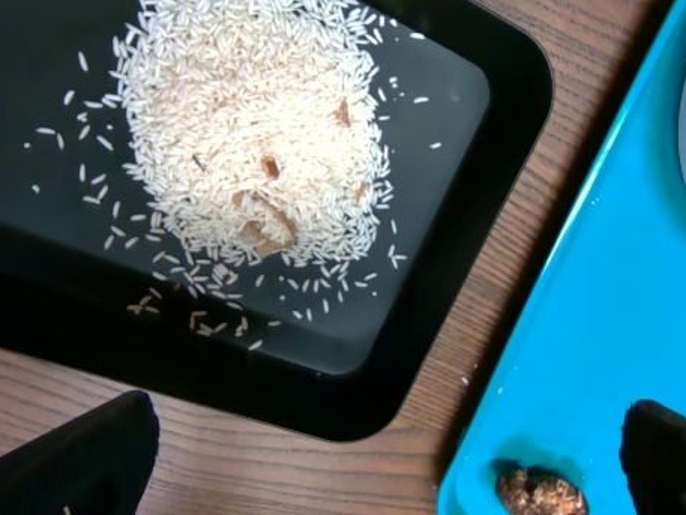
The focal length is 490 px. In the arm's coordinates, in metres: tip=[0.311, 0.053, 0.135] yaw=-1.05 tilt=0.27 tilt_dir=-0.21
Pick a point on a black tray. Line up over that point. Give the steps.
Black tray: pixel (24, 289)
Going straight down, the gripper lands at: (335, 243)
Gap right in the image ≈ -0.133 m
Gap up in the image ≈ -0.016 m
Image right, in the arm's axes = (cos(yaw), sin(yaw)) = (cos(-1.05), sin(-1.05)) = (0.498, -0.867)
Image up, in the arm's axes = (-sin(yaw), cos(yaw)) = (0.867, 0.498)
Move = gap right × image right + gap up × image up = -0.133 × (0.498, -0.867) + (-0.016) × (0.867, 0.498) = (-0.080, 0.107) m
Goal = tip + move = (0.311, 0.053) + (-0.080, 0.107) = (0.231, 0.160) m
Distance to move = √((-0.080)² + 0.107²) = 0.134 m
Lined up to begin with (within 0.02 m)? 0.134 ≥ 0.02, so no
